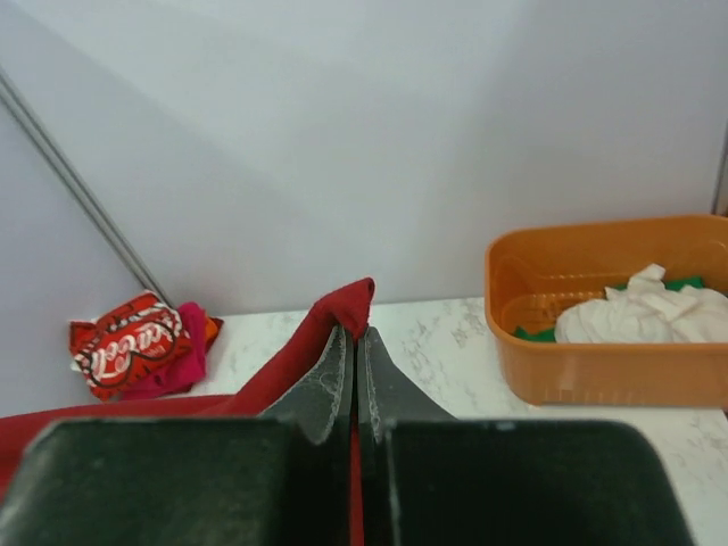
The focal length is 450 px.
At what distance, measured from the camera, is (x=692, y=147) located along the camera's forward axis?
648 mm

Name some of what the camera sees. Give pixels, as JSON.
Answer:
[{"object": "tee", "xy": [342, 300]}]

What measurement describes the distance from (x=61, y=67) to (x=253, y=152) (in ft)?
1.22

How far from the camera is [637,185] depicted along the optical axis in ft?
2.31

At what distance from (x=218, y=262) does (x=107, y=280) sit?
26.7 centimetres

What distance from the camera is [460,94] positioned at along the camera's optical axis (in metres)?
0.68

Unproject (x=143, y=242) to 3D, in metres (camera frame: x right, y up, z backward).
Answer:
(-0.518, 0.074, -1.051)

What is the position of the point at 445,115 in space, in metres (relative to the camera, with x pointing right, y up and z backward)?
(0.132, 0.251, -0.702)

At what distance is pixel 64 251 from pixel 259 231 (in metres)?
0.42

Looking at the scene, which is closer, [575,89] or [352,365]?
[352,365]

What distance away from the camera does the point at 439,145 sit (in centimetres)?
73.6

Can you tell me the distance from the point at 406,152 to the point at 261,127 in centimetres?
26.3

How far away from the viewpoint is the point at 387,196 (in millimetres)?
822

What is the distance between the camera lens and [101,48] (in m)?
0.76

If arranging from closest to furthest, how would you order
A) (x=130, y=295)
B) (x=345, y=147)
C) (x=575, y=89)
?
(x=575, y=89), (x=345, y=147), (x=130, y=295)

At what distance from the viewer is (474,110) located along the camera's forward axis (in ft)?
2.25

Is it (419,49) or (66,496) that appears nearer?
(66,496)

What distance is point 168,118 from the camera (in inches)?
32.21
